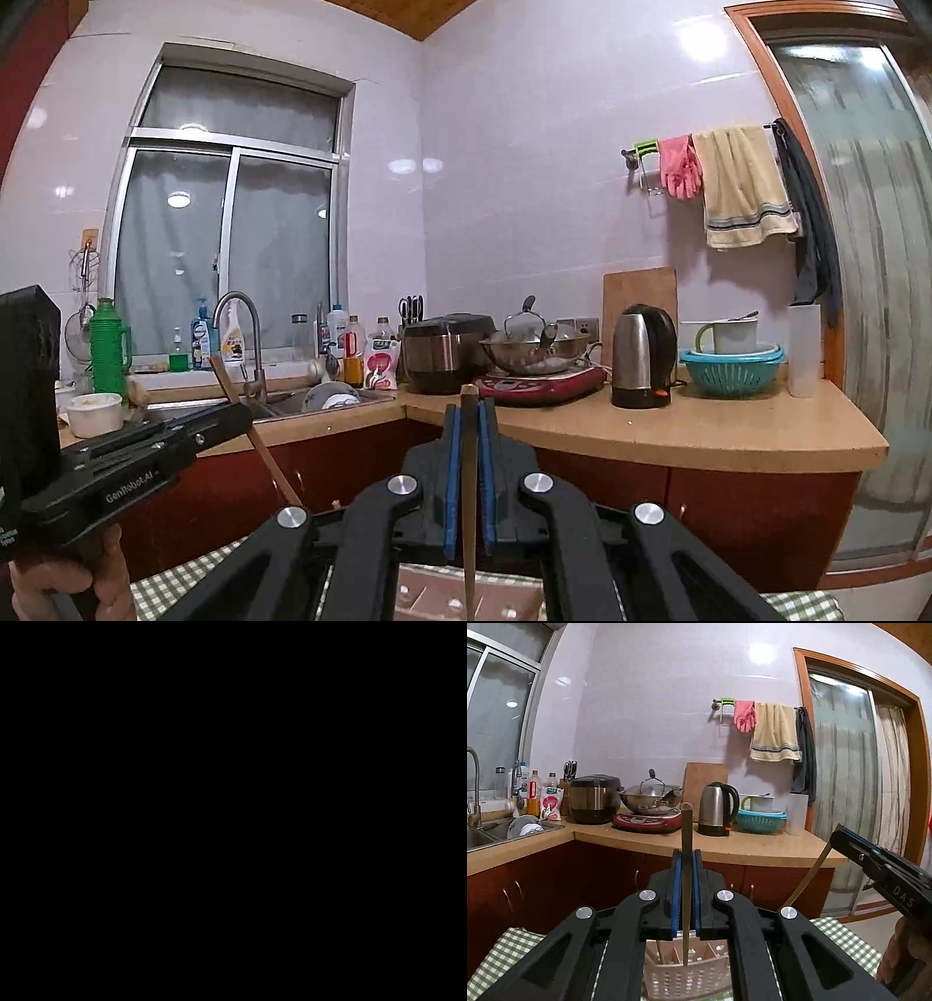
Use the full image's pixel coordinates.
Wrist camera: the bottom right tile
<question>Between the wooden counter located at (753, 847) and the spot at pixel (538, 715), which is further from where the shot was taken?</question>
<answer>Of the two, the spot at pixel (538, 715) and the wooden counter located at (753, 847), the farther is the spot at pixel (538, 715).</answer>
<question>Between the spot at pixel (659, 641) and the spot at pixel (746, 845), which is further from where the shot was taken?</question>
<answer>Of the two, the spot at pixel (746, 845) and the spot at pixel (659, 641), the farther is the spot at pixel (659, 641).</answer>
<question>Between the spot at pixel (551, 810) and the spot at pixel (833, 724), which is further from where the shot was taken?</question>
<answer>Of the two, the spot at pixel (833, 724) and the spot at pixel (551, 810), the farther is the spot at pixel (833, 724).</answer>
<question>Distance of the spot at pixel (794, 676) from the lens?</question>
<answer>In camera coordinates, the spot at pixel (794, 676) has a depth of 106.1 centimeters.</answer>
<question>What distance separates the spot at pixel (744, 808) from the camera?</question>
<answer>From where the picture was taken, the spot at pixel (744, 808) is about 101.9 centimeters away.</answer>
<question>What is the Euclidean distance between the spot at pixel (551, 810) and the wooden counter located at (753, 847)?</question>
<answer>distance from the spot at pixel (551, 810) to the wooden counter located at (753, 847) is roughly 101.8 centimeters</answer>
